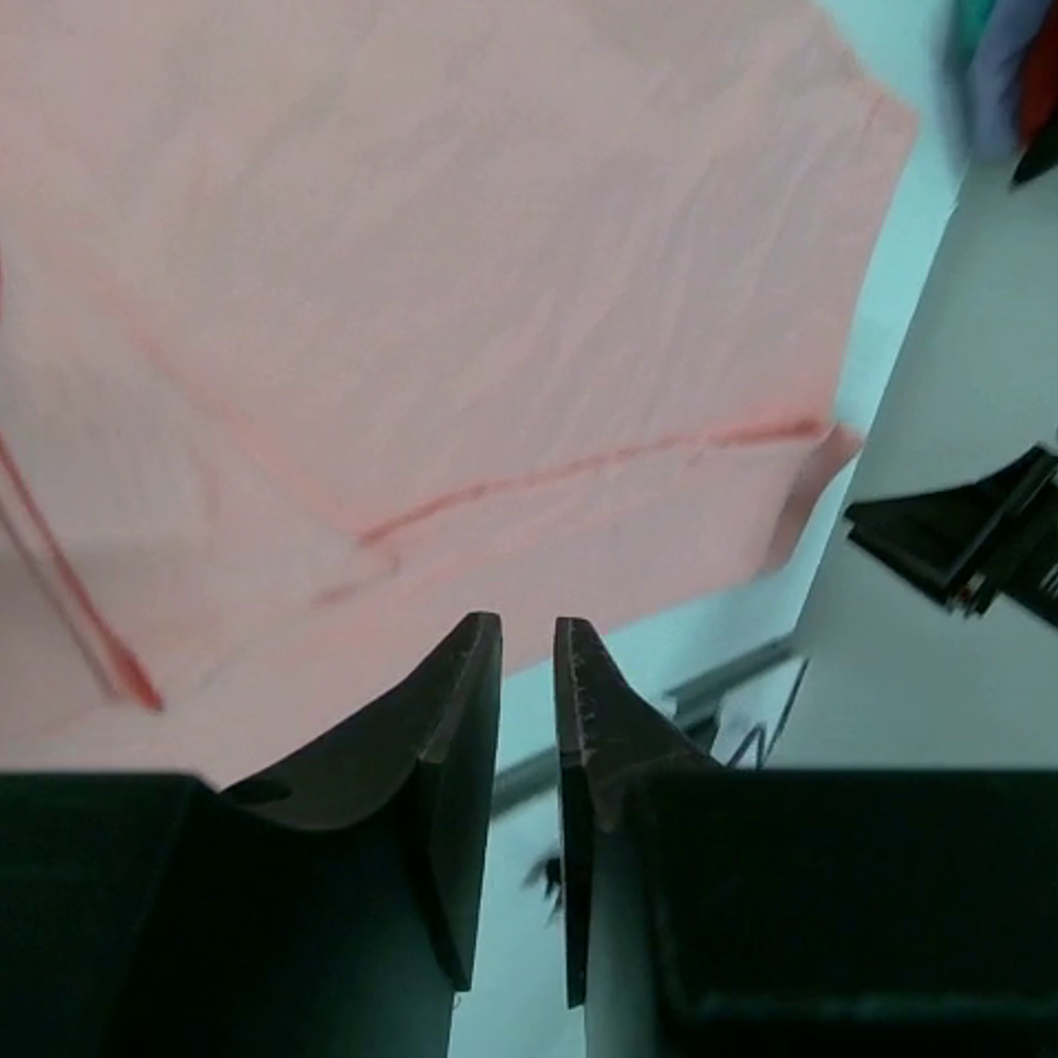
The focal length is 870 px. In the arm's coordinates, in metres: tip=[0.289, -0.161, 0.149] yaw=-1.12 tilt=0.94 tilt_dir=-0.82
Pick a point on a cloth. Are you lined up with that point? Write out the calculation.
Cloth: at (331, 329)
Spot straight below the gripper: (106, 403)
Offset right in the picture ≈ 0.071 m
Offset up in the picture ≈ -0.004 m
Picture right, in the arm's axes = (cos(yaw), sin(yaw)) = (cos(-1.12), sin(-1.12)) = (0.436, -0.900)
Picture up, in the arm's axes = (-sin(yaw), cos(yaw)) = (0.900, 0.436)
Move = offset right * picture right + offset up * picture up = 0.071 * (0.436, -0.900) + (-0.004) * (0.900, 0.436) = (0.027, -0.066) m
New position = tip + move = (0.289, -0.161) + (0.027, -0.066) = (0.316, -0.227) m
Distance to move = sqrt(0.027^2 + (-0.066)^2) = 0.071 m
Lined up (within 0.02 m)? 0.071 >= 0.02, so no
